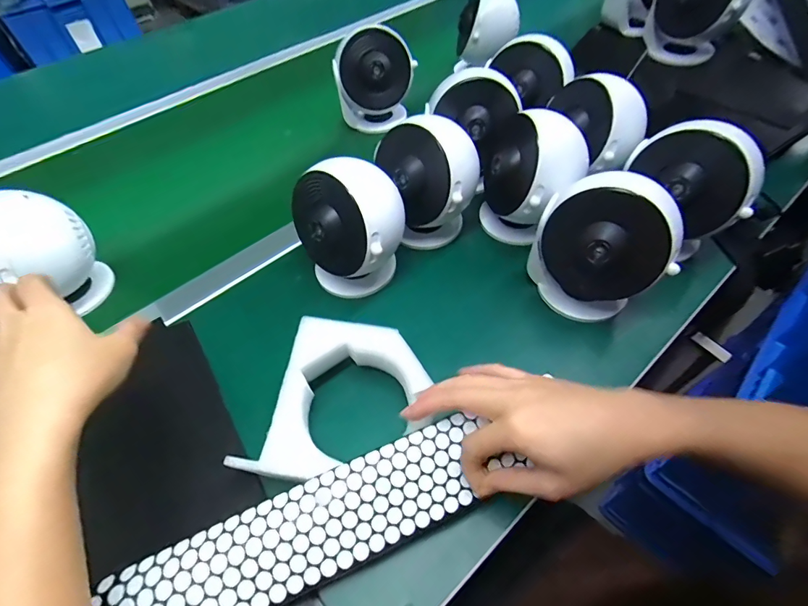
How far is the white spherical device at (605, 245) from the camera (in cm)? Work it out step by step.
Opposite edges: (532, 244), (682, 243)
Physical span ≈ 13.3 cm
Span in the image = √((682 − 532)² + (244 − 243)²) = 150 px
Focal length ≈ 410 px
Distance from the camera = focal length × physical span ÷ span in the image = 410 × 13.3 ÷ 150 = 36.4 cm
